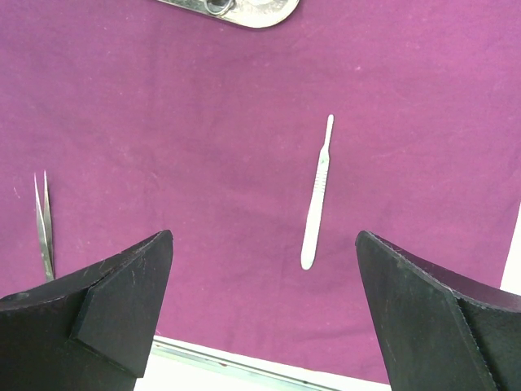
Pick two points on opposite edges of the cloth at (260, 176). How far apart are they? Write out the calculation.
Actual size ~ 30.2 cm
Opposite edges: (260, 30), (260, 358)
Apparent size = 358 - 30 = 328 px
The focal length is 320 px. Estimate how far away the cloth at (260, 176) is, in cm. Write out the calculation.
Depth = focal length * actual size / apparent size = 320 * 30.2 / 328 = 29.5 cm
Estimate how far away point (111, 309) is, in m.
0.091
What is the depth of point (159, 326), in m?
0.336
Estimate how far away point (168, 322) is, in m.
0.332
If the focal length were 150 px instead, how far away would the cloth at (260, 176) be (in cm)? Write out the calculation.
Depth = focal length * actual size / apparent size = 150 * 30.2 / 328 = 13.8 cm
